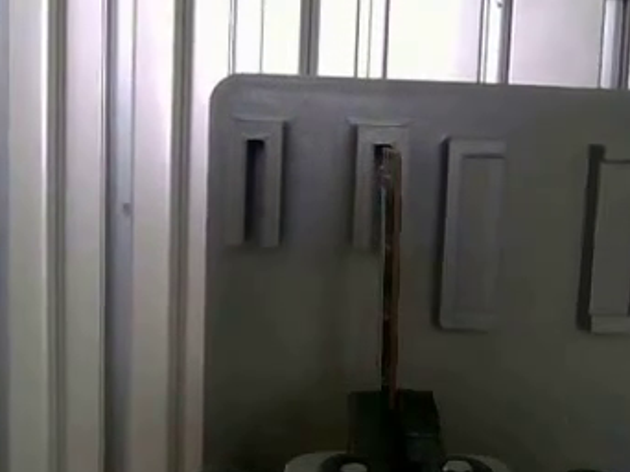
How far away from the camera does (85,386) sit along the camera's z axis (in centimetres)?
24.2

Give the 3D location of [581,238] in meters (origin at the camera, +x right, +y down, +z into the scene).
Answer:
(0.084, 0.001, 0.228)

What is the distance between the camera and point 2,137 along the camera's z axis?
9.12 inches

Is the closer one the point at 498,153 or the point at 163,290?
the point at 498,153

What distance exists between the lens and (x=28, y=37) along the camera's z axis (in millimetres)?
226

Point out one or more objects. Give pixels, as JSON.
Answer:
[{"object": "ram", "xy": [387, 281]}]

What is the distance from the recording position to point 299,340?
0.233 m

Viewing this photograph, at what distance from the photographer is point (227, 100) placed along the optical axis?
0.220 meters

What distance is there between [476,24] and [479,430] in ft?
0.426

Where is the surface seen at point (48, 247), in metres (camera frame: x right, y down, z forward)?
(-0.085, 0.004, 0.235)

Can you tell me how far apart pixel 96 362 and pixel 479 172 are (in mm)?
137

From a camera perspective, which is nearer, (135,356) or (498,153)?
(498,153)

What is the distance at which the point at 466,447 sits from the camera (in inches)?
9.39

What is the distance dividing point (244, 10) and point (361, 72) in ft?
0.138

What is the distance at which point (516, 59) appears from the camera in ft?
0.744

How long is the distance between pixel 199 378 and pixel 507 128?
0.127m

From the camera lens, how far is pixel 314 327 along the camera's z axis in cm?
23.2
